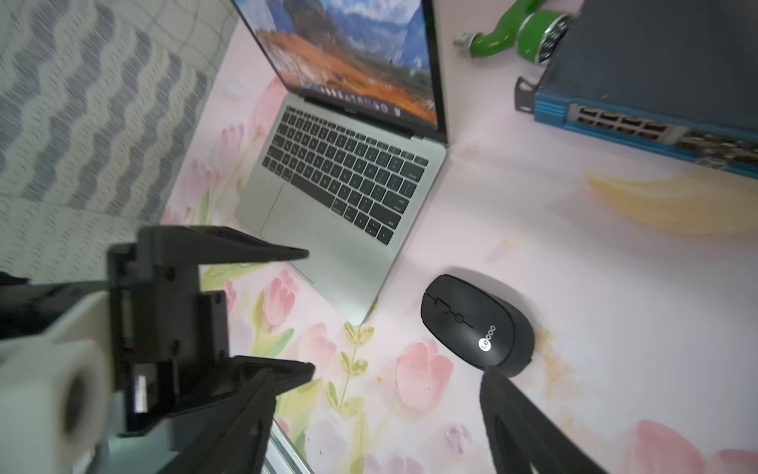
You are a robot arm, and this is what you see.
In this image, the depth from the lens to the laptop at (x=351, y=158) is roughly 0.35 metres.
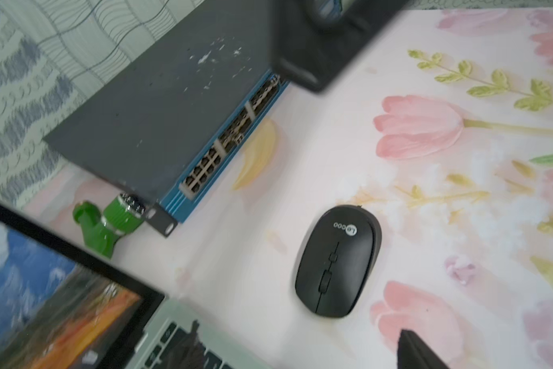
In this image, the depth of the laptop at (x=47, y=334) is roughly 0.20 metres.
